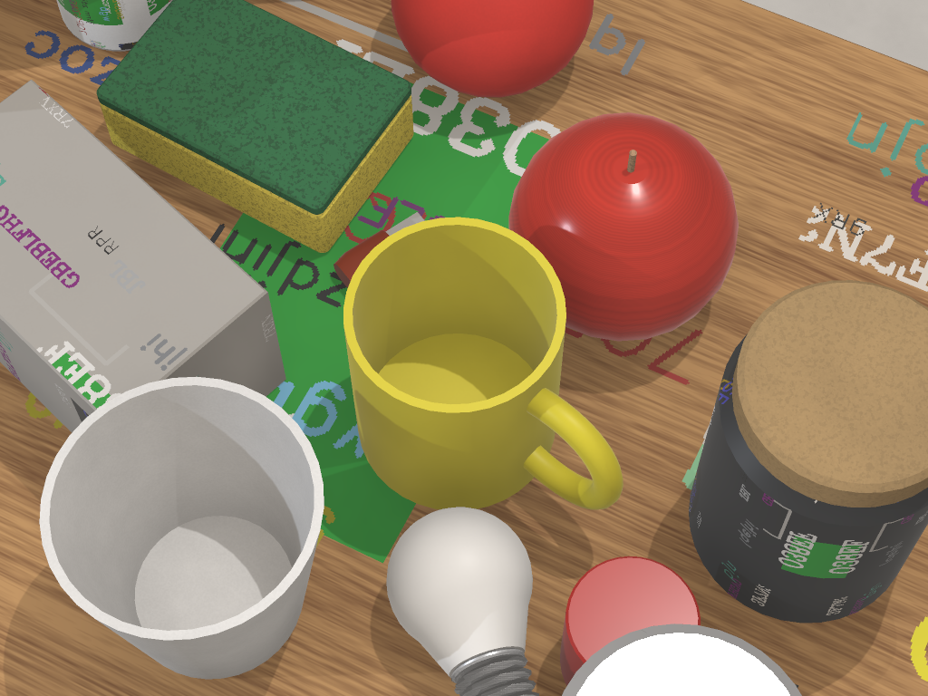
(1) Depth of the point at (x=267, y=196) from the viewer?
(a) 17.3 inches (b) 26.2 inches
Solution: (b)
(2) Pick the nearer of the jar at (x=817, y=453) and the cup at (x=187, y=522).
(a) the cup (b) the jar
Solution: (b)
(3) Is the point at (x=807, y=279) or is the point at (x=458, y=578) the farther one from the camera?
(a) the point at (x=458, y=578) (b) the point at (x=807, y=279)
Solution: (b)
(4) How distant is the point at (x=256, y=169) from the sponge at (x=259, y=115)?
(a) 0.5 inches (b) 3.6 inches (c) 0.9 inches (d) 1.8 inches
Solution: (c)
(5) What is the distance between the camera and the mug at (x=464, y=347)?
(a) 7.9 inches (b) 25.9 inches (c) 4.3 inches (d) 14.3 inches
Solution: (b)
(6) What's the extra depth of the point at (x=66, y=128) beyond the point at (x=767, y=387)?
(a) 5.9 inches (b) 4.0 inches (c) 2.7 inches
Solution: (b)
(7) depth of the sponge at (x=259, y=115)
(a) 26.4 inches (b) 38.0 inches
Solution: (a)
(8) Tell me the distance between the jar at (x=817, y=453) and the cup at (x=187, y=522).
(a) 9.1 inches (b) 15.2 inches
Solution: (a)
